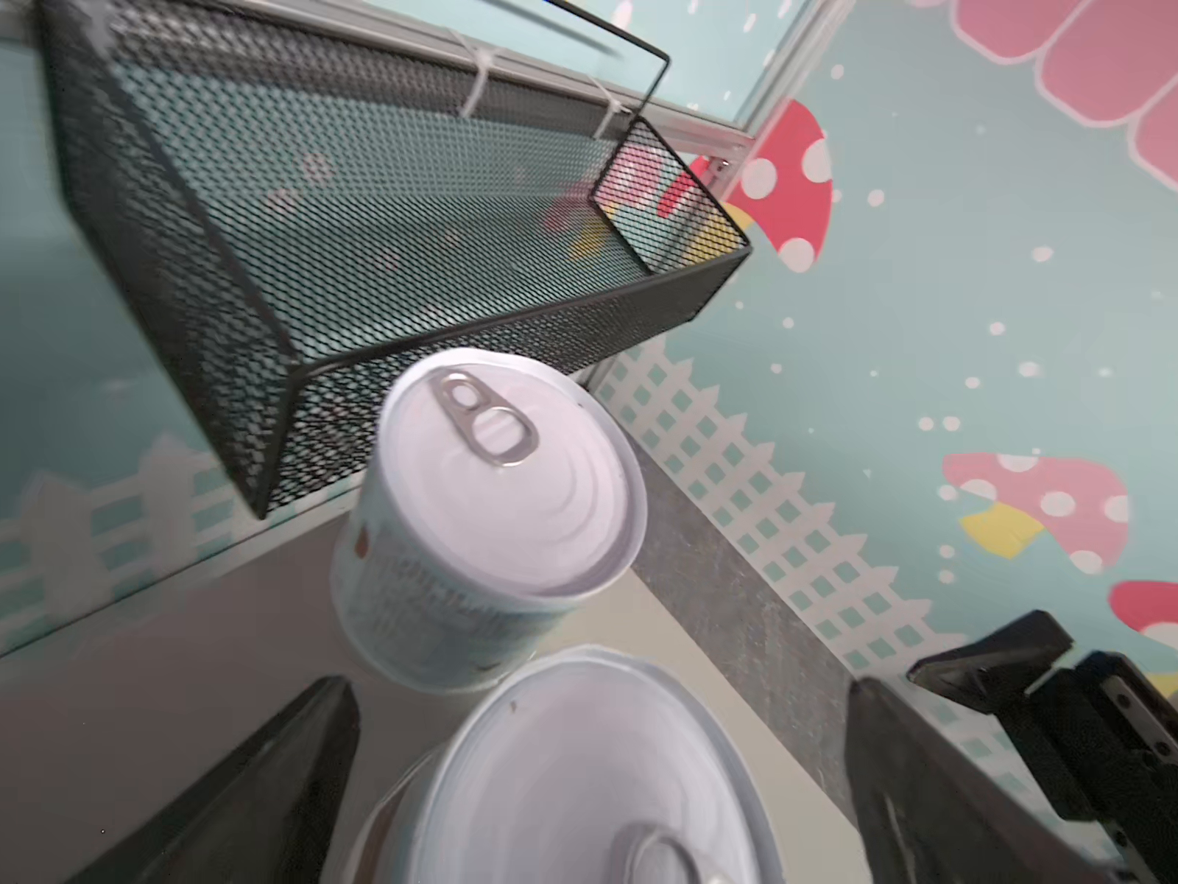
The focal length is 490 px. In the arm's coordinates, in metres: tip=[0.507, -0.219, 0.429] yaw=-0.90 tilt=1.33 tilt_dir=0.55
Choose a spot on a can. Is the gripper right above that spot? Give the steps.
Can: pixel (495, 526)
Where the gripper would land: (580, 720)
Gap right in the picture ≈ -0.023 m
Gap up in the picture ≈ 0.035 m
Picture right, in the arm's axes = (cos(yaw), sin(yaw)) = (cos(-0.90), sin(-0.90)) = (0.622, -0.783)
Picture up, in the arm's axes = (-sin(yaw), cos(yaw)) = (0.783, 0.622)
Move = gap right · picture right + gap up · picture up = -0.023 · (0.622, -0.783) + 0.035 · (0.783, 0.622) = (0.013, 0.040) m
New position = tip + move = (0.507, -0.219) + (0.013, 0.040) = (0.520, -0.179) m
Distance to move = √(0.013² + 0.040²) = 0.042 m
Lined up (within 0.02 m)? 0.042 ≥ 0.02, so no
